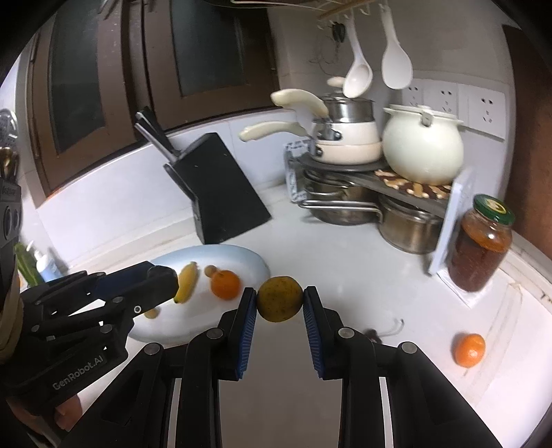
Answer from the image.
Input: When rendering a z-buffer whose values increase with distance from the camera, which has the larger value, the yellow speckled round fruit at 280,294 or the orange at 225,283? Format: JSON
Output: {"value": "the orange"}
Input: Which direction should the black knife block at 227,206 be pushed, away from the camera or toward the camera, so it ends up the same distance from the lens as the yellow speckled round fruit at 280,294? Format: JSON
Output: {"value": "toward the camera"}
